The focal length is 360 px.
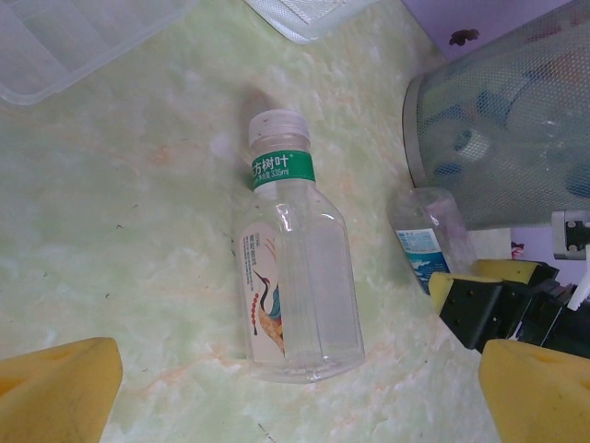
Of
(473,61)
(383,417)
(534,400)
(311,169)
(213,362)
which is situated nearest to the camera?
(534,400)

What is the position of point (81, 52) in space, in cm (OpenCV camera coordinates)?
(-10.3, -8.1, 17.3)

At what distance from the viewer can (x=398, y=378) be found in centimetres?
34.8

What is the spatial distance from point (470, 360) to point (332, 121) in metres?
0.368

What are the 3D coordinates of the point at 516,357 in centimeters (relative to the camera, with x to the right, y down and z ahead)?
(4.8, 3.0, 7.8)

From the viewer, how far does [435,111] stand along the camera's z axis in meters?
0.393

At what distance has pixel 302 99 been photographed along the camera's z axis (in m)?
0.299

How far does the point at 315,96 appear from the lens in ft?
1.021

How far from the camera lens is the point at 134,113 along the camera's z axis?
19.7 centimetres

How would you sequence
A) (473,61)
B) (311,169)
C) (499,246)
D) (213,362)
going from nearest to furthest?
1. (213,362)
2. (311,169)
3. (473,61)
4. (499,246)

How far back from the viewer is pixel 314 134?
304mm

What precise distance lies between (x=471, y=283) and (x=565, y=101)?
0.565 feet

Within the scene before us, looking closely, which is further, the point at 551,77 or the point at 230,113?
the point at 551,77

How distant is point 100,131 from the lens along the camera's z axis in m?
0.184

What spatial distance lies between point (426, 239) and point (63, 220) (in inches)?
11.80

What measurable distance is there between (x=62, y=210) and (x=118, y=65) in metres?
0.085

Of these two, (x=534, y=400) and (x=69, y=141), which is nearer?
(x=534, y=400)

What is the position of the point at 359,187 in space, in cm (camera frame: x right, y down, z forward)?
(6.1, -3.1, 34.2)

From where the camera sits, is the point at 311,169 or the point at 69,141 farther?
the point at 311,169

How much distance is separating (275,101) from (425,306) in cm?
27.8

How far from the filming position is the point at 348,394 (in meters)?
0.294

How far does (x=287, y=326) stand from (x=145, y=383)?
0.078 m

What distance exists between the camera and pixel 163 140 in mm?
208
